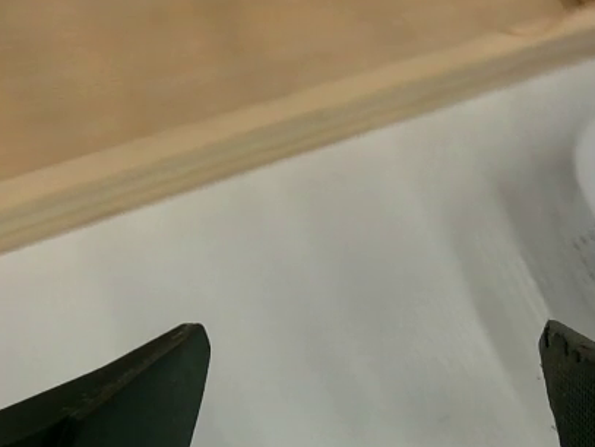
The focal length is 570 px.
Estimate how far the surface at (143, 273) lies from the surface at (399, 405) in the physical scene. Tell me briefly.
=> The vector from the surface at (399, 405) to the surface at (143, 273) has a length of 0.169m.
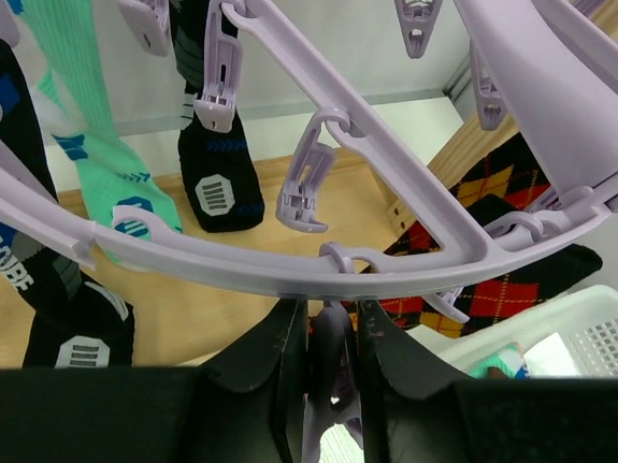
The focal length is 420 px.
Estimate how far the surface at (119, 191) lies from the surface at (128, 40) in the physical scene. Tell me briefly.
=> The vector from the surface at (128, 40) to the surface at (119, 191) has a length of 0.185m.
